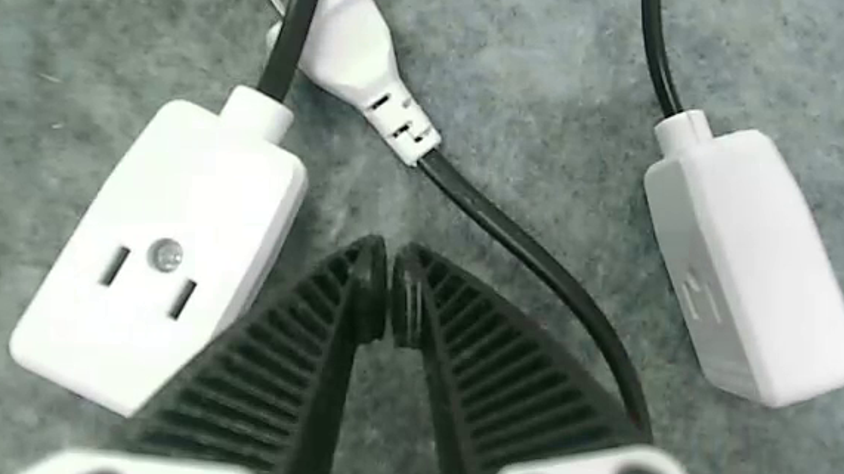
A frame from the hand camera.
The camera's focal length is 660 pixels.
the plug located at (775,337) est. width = 3.0 centimeters.
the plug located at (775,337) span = 5.7 centimeters.
